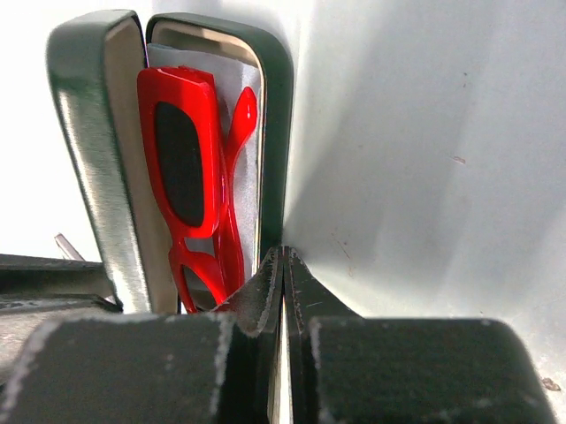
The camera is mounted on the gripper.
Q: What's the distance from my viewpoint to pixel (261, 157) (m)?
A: 0.111 m
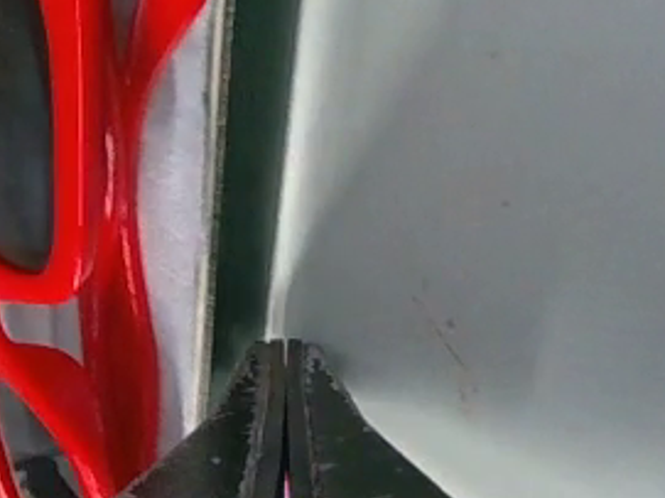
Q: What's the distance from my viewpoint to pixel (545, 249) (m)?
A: 0.115 m
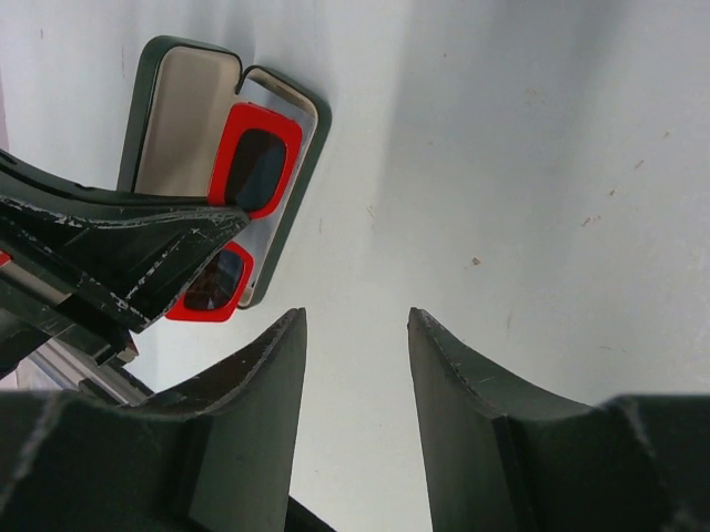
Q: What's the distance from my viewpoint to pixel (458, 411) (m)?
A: 0.076 m
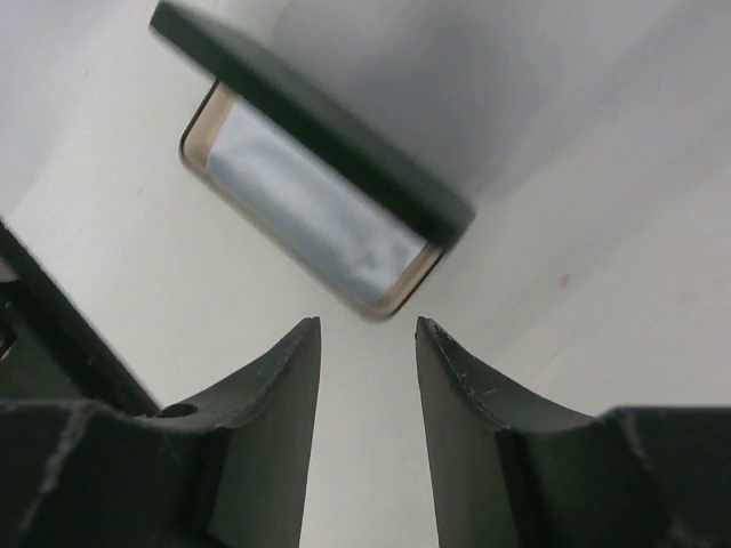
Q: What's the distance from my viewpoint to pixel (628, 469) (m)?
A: 0.033 m
